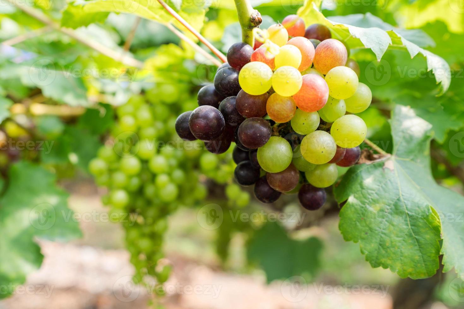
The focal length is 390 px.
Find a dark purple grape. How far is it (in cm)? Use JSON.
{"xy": [206, 123], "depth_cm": 19.8}
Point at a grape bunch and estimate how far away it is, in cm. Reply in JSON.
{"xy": [284, 112], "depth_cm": 19.7}
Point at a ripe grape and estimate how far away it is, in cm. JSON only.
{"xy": [312, 93], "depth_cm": 19.4}
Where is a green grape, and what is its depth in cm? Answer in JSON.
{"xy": [318, 147], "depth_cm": 19.8}
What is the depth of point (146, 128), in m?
0.349
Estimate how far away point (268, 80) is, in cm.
19.5
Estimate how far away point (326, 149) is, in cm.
19.8
